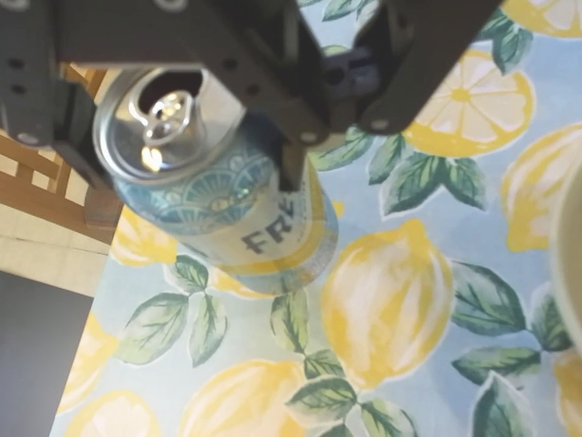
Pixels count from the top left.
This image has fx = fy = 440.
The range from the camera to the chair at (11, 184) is 62.5 cm.
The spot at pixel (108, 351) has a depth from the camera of 28.1 cm.
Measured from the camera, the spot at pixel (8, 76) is 8.9 cm away.
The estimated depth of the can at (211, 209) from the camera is 15.2 cm.
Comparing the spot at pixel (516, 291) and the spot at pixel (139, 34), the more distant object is the spot at pixel (516, 291).
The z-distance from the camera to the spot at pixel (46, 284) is 127.1 cm.
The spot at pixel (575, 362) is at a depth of 21.4 cm.
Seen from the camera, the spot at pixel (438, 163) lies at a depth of 26.2 cm.
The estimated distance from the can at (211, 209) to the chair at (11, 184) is 60.4 cm.
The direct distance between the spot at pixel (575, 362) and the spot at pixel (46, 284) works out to 135.8 cm.
